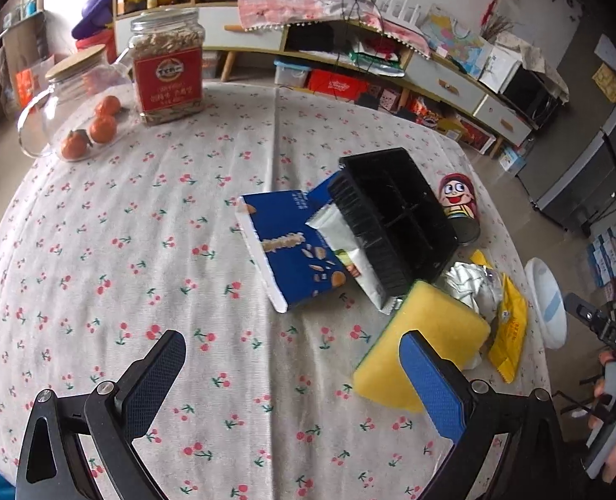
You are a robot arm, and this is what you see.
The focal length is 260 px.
Please report the distance between the lens and the point at column 507, row 288.
Options: 0.24 metres | 0.15 metres
0.24 metres

Please report the distance between the lens and the point at column 227, row 107.
Options: 0.14 metres | 0.60 metres | 0.29 metres
0.29 metres

Please report the distance between the lens and the point at column 399, row 269.
Options: 0.04 metres | 0.08 metres | 0.33 metres | 0.16 metres
0.16 metres

Please report the distance between the lens and the point at column 443, row 225.
Options: 0.12 metres | 0.22 metres
0.22 metres

Please report the distance between the lens and the point at column 302, row 140.
Options: 0.29 metres | 0.44 metres | 0.67 metres | 0.19 metres
0.29 metres

